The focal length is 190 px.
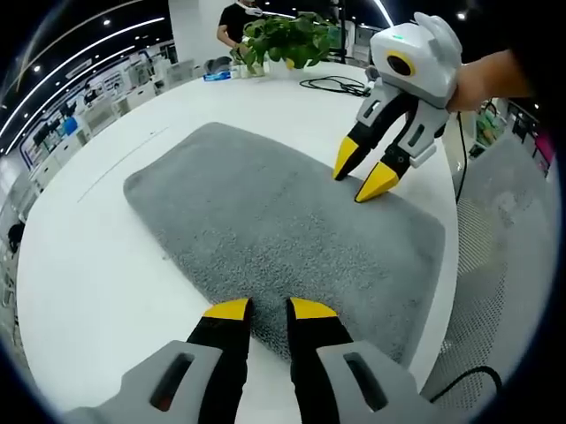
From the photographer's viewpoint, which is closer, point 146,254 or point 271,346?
point 271,346

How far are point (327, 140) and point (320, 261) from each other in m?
0.209

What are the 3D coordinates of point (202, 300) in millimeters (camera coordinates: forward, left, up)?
(130, 61, -68)

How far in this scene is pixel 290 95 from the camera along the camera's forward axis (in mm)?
424

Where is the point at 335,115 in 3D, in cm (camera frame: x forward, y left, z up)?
(33.9, -11.9, 20.9)

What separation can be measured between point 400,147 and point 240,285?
182 mm

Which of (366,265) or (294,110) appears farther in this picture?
(294,110)

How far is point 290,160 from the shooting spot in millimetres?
212

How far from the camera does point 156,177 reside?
0.211 metres

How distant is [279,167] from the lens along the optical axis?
0.671 ft

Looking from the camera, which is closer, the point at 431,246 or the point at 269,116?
the point at 431,246

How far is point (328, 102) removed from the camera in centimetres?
39.3

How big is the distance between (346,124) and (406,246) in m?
0.264

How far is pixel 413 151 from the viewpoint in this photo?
130 mm

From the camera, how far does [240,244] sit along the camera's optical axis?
147mm

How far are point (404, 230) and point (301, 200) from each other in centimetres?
10.4

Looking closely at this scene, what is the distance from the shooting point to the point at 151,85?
159.7cm
